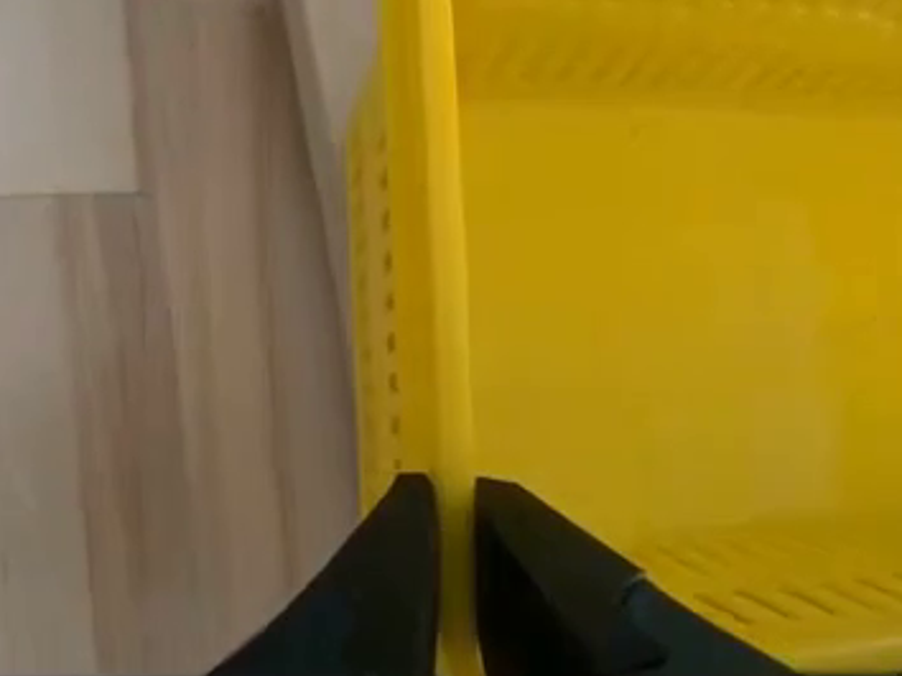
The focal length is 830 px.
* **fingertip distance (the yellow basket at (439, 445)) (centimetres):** 1.1
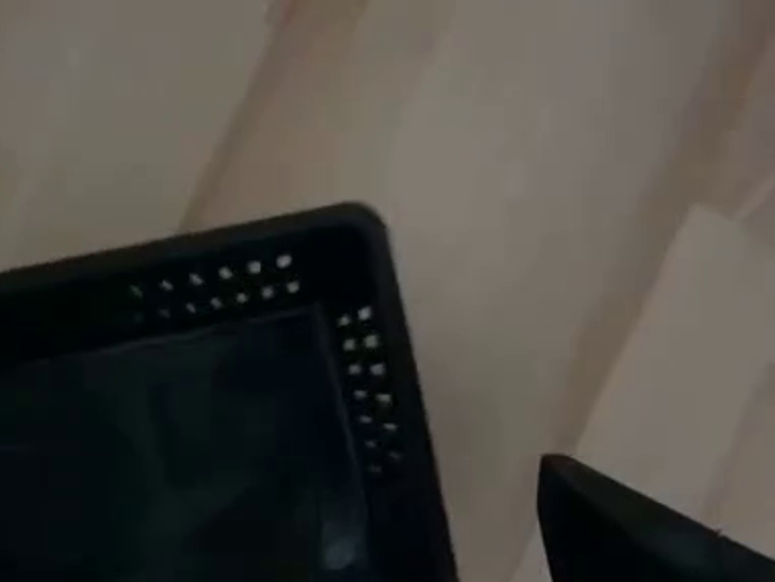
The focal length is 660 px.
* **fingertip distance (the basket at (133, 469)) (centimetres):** 11.5
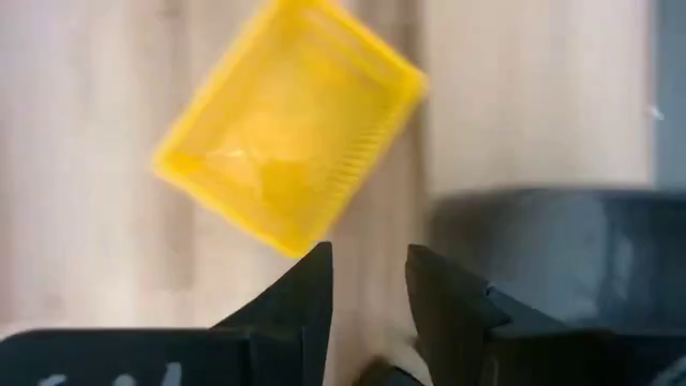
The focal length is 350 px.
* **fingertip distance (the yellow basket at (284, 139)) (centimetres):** 19.4
